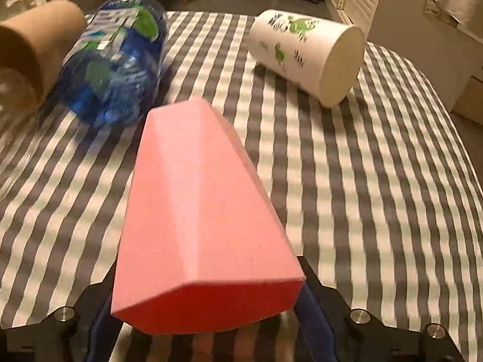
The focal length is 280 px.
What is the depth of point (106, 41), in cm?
14.3
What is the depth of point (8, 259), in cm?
13.1
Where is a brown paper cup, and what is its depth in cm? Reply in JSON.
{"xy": [30, 44], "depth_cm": 15.5}
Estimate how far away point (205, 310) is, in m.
0.08
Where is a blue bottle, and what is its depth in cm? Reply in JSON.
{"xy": [109, 75], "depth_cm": 15.4}
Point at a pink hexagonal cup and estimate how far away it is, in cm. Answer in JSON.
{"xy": [208, 259], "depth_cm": 7.2}
